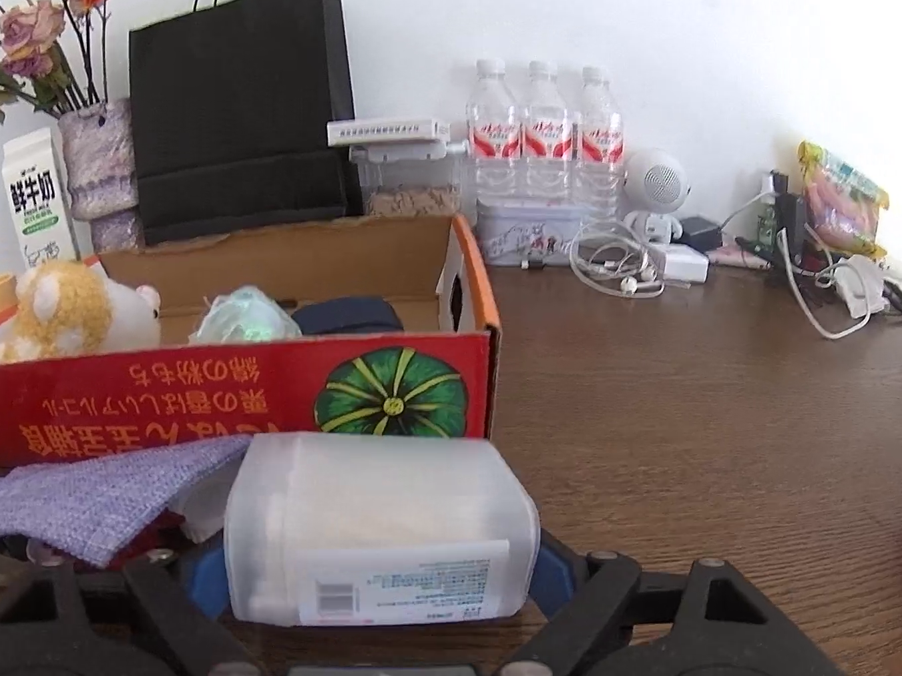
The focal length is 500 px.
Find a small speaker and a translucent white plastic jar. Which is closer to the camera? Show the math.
Small speaker: pixel (656, 181), depth ≈ 46.8 cm
Translucent white plastic jar: pixel (382, 524), depth ≈ 11.2 cm
Comparison: 11.2 < 46.8
Answer: translucent white plastic jar
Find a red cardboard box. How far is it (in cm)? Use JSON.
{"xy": [182, 398], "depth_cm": 19.6}
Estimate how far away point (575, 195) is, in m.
0.513
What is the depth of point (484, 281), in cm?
21.6
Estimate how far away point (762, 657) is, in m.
0.048
